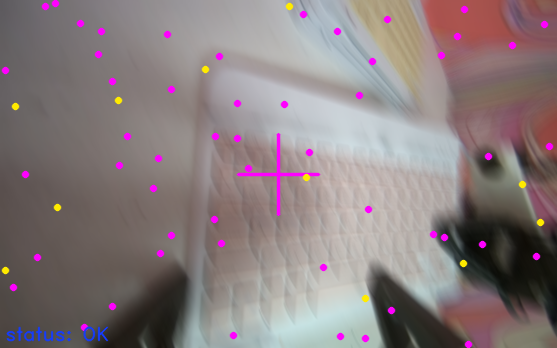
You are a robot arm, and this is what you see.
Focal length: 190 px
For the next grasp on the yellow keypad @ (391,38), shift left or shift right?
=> Right
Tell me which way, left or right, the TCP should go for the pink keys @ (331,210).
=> Right
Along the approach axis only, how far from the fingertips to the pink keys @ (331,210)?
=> 4.5 centimetres
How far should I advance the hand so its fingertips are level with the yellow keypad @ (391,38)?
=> 17.7 centimetres
